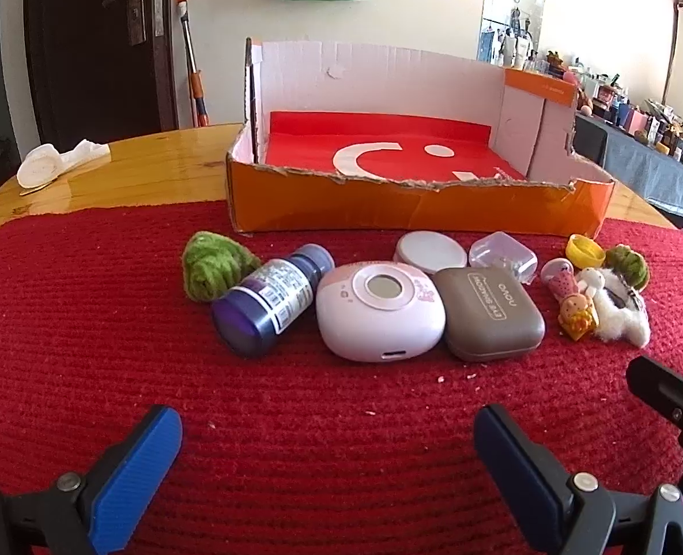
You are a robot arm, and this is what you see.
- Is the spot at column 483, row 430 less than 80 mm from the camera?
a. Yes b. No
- b.
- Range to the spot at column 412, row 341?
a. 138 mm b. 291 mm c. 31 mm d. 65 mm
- a.
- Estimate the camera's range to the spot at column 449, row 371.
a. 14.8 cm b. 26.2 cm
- a.
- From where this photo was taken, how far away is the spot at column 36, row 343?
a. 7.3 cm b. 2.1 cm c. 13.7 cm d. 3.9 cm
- c.
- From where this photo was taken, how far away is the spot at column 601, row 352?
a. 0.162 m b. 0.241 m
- a.
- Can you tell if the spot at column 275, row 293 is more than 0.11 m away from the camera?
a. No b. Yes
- b.
